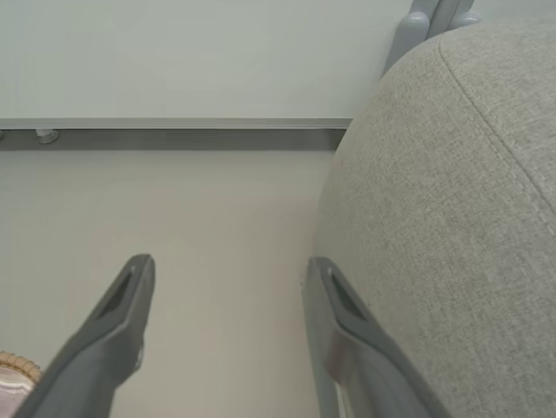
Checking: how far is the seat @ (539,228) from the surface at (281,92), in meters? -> Approximately 0.460 meters.
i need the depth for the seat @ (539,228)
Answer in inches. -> Looks like 6.9 inches.
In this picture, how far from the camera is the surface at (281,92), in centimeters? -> 58.6 centimeters from the camera.
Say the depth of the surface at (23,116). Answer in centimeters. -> 55.8 centimeters or so.
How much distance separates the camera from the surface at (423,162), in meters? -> The camera is 0.234 meters from the surface at (423,162).
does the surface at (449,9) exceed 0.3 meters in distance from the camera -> Yes
